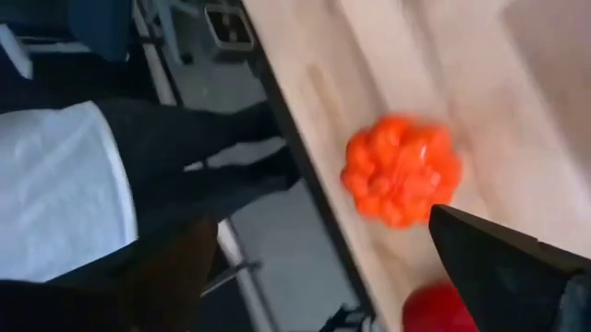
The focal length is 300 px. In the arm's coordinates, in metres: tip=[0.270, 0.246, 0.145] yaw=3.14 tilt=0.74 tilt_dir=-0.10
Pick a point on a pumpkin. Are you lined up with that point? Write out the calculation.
Pumpkin: at (403, 170)
Where the gripper would land if lowered straight down: (435, 160)
Gap right in the picture ≈ -0.015 m
Gap up in the picture ≈ -0.007 m
Picture right, in the arm's axes = (cos(yaw), sin(yaw)) = (cos(3.14), sin(3.14)) = (-1.000, 0.002)
Picture up, in the arm's axes = (-sin(yaw), cos(yaw)) = (-0.002, -1.000)
Move = gap right × picture right + gap up × picture up = -0.015 × (-1.000, 0.002) + (-0.007) × (-0.002, -1.000) = (0.015, 0.007) m
New position = tip + move = (0.270, 0.246) + (0.015, 0.007) = (0.285, 0.253) m
Length of the move = √(0.015² + 0.007²) = 0.017 m
Lined up (within 0.02 m)? 0.017 < 0.02, so yes
